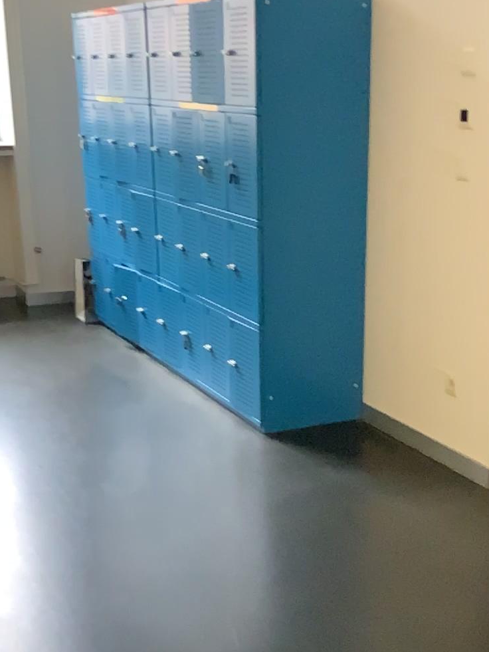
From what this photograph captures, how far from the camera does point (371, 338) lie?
4.50m

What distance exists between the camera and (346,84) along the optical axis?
4.33 m

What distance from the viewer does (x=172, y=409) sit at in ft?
15.7

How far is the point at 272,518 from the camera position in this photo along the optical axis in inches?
140

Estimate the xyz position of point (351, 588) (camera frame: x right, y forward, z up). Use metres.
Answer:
(0.31, 3.06, -0.77)

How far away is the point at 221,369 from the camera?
4701 millimetres

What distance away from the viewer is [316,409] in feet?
15.0

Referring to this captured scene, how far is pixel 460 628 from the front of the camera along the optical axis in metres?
2.82

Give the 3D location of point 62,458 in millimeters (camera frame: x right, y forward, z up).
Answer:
(-713, 4176, -521)

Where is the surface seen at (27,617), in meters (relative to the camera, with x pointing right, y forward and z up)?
(-0.60, 2.93, -0.81)

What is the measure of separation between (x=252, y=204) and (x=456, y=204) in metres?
0.85

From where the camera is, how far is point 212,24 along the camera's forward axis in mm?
4499

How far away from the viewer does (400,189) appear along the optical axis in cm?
418
